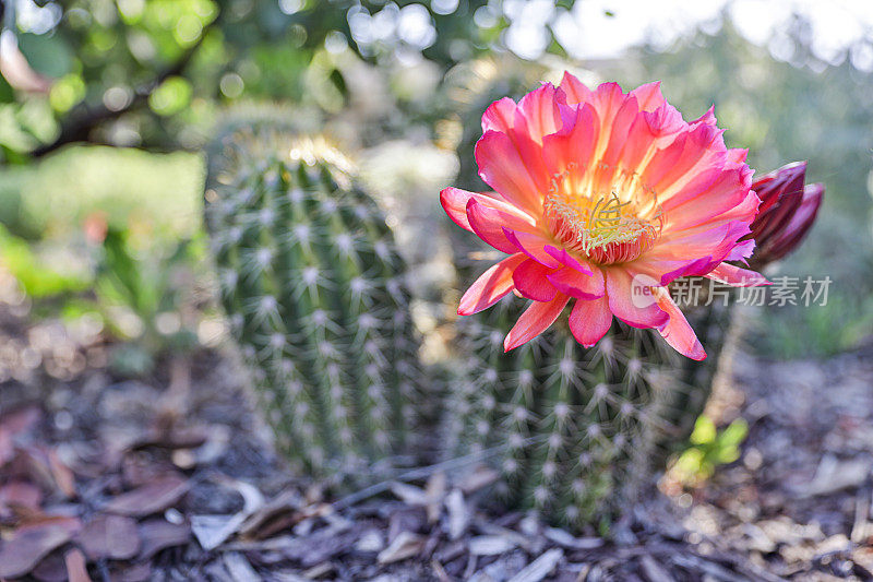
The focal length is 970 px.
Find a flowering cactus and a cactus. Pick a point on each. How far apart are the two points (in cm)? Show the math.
Flowering cactus: at (595, 254), depth ≈ 46.5 cm
Cactus: at (314, 301), depth ≈ 62.2 cm
Gap in the image plane ≈ 15.7 cm
Depth gap = 62.2 - 46.5 = 15.7 cm
Total distance = √(gap in the image plane² + depth gap²) = √(15.7² + 15.7²) = 22.2 cm
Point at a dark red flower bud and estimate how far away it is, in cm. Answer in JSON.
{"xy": [782, 212], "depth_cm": 51.1}
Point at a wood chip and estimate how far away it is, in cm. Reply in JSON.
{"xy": [150, 497], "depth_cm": 61.5}
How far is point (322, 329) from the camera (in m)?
0.626
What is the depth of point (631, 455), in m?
0.610
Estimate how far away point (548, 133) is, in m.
0.470
